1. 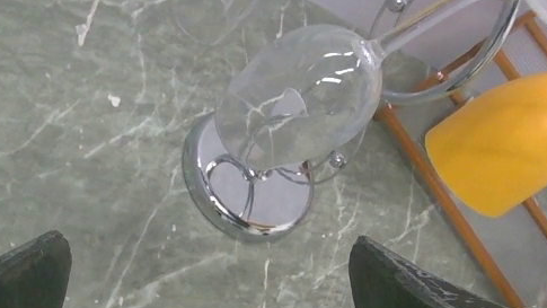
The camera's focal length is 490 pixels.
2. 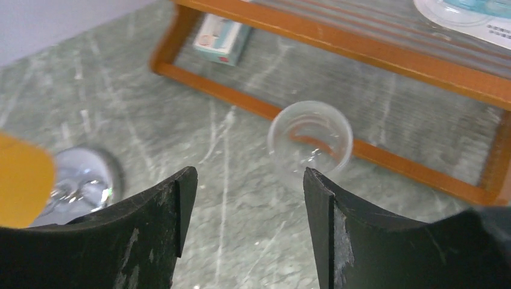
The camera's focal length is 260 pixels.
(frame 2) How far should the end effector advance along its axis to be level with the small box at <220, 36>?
Approximately 27.2 cm.

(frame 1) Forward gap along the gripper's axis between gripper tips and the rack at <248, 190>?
Around 21.6 cm to go.

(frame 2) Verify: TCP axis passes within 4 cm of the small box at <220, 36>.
No

